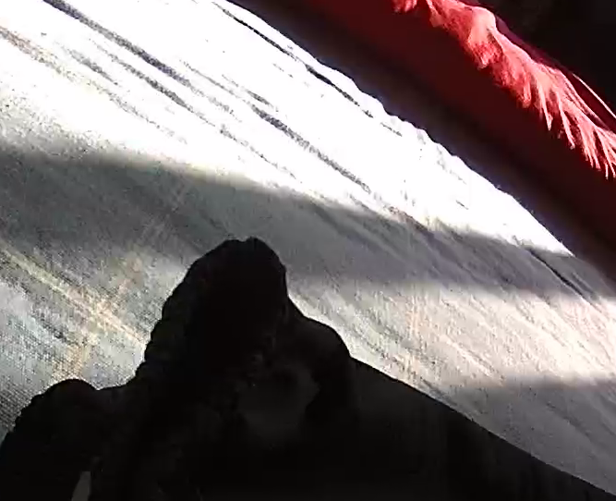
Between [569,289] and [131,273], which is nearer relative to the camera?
[131,273]

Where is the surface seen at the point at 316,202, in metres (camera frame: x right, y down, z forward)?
(0.006, -0.031, 0.445)

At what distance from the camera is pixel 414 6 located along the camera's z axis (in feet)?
2.513

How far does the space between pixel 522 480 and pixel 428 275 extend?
17.5cm

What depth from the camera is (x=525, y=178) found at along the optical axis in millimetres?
829

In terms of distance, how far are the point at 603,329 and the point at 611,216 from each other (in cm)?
26.2

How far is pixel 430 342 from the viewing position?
414mm

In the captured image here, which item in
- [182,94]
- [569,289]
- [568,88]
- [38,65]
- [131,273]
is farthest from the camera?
[568,88]

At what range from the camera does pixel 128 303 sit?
27.5 cm

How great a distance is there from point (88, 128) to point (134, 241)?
0.079m

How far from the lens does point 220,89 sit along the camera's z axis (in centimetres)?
48.2

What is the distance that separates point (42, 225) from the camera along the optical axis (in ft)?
0.899

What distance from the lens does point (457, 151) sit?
0.738m

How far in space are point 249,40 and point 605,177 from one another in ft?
1.709

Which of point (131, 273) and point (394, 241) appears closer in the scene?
point (131, 273)

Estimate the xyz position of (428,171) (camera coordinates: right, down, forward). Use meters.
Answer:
(0.114, -0.074, 0.637)

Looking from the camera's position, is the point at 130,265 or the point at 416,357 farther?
the point at 416,357

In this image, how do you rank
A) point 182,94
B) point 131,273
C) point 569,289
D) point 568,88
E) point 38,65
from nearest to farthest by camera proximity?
point 131,273 < point 38,65 < point 182,94 < point 569,289 < point 568,88

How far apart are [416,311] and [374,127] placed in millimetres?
253

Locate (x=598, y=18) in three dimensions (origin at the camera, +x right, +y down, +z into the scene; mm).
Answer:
(834, -644, 1722)

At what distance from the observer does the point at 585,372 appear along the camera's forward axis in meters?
0.562

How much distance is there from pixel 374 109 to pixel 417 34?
0.155 m

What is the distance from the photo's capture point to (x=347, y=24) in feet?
2.450
